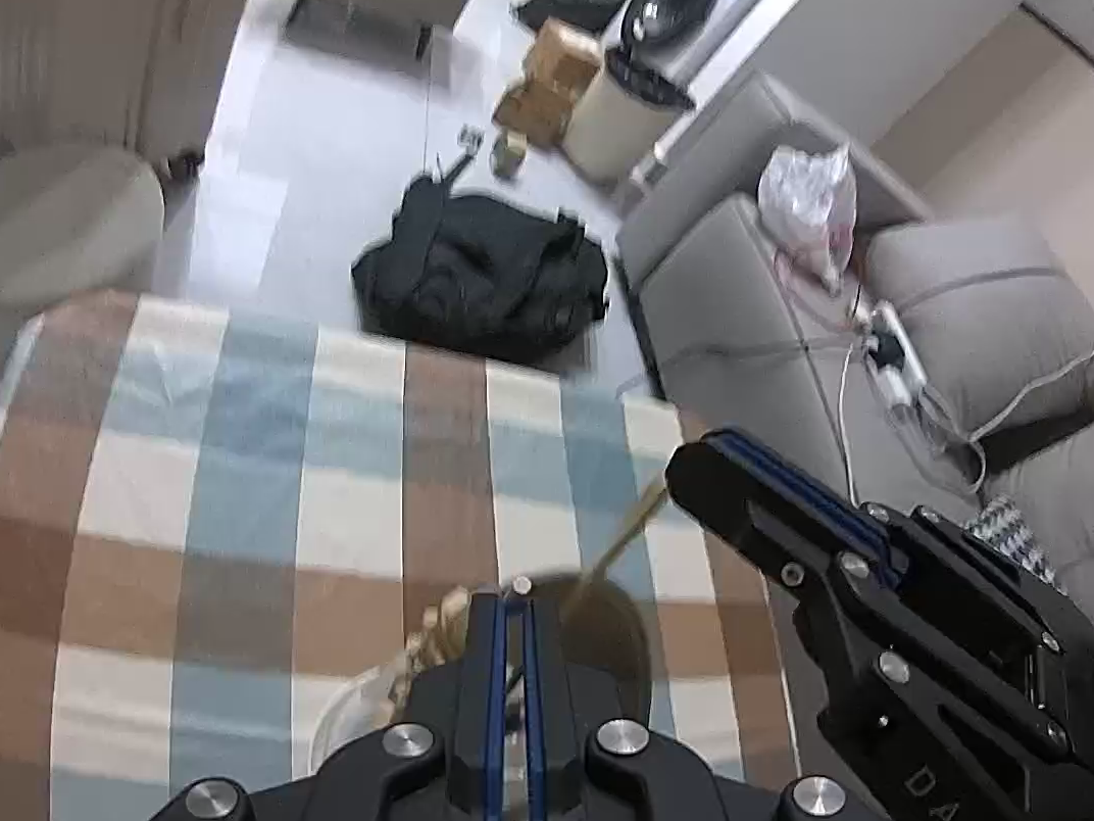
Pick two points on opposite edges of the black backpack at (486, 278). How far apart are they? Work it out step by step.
True span ~ 33.8 cm
Edge pixels: (391, 238), (592, 323)
Apparent span = sqrt((592 - 391)**2 + (323 - 238)**2) = 218 px
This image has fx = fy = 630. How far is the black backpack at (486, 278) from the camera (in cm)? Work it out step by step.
Depth = focal length * true span / apparent span = 630 * 33.8 / 218 = 97.7 cm
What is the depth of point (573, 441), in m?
0.47
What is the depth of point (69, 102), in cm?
53.0
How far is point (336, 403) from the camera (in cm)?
39.0
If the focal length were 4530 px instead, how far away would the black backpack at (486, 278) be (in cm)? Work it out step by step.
Depth = focal length * true span / apparent span = 4530 * 33.8 / 218 = 702.4 cm
